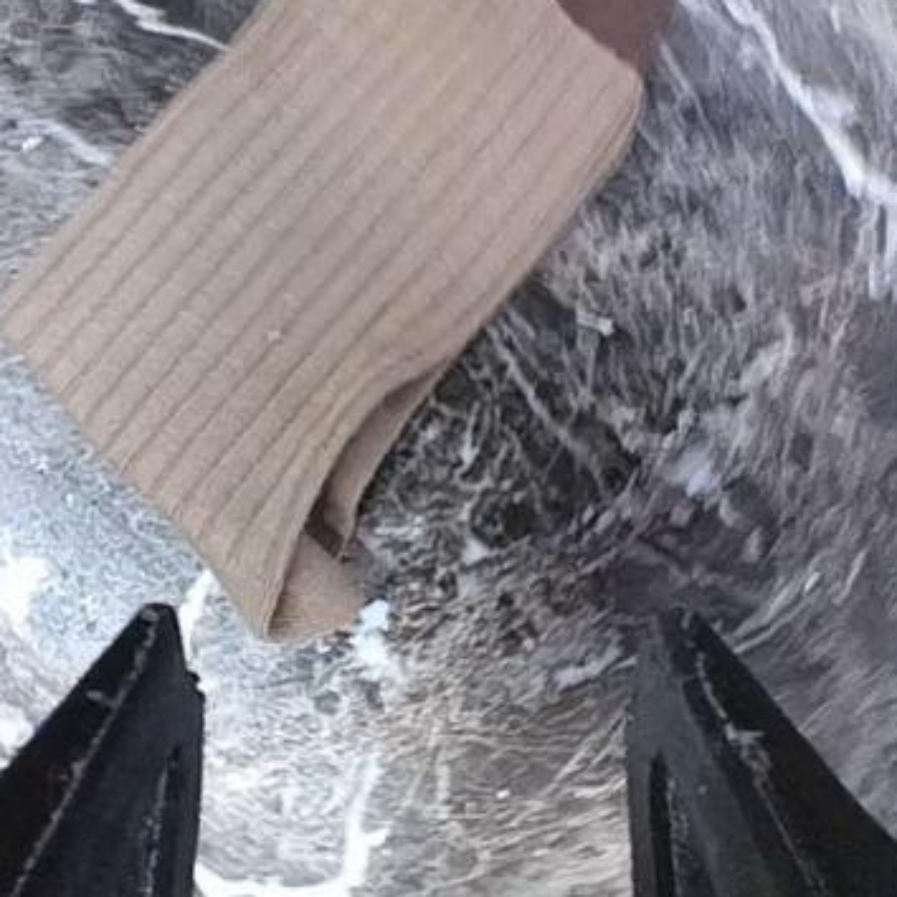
How far does the hand have to reach forward to get level with the ribbed tan sock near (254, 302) (inches)? Just the number.
Answer:
4.0
Quick one: lateral offset from the jaws to the ribbed tan sock (inches)? Just the number. Count right as positive.
Answer:
-1.3
